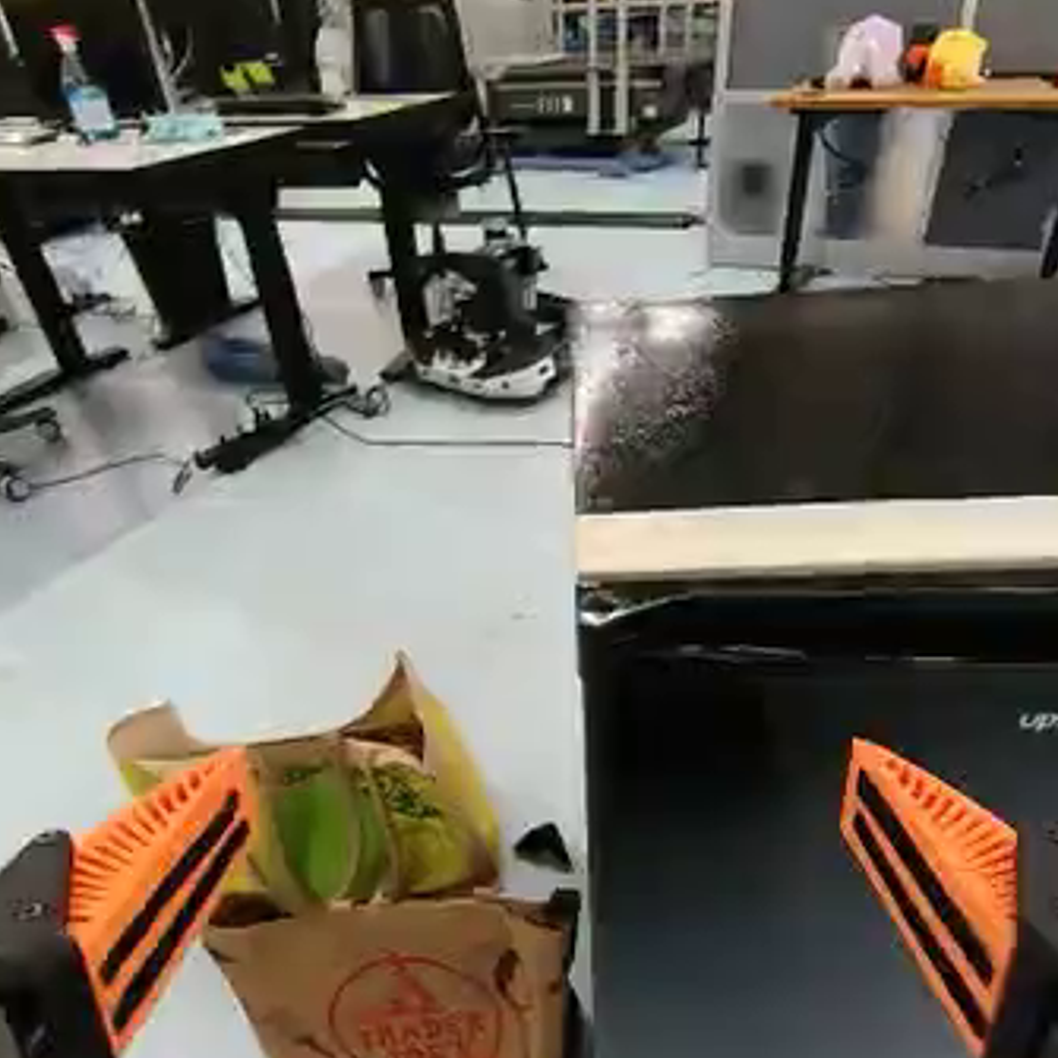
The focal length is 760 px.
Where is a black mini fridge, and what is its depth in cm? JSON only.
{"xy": [750, 917], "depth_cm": 44.1}
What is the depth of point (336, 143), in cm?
177.7
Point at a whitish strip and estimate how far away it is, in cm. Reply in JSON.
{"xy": [1018, 535], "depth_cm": 33.8}
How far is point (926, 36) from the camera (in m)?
2.523
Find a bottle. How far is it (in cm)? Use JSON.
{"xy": [86, 102], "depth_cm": 186.1}
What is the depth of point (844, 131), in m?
2.880
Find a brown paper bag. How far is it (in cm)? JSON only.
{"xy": [418, 1024], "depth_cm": 76.5}
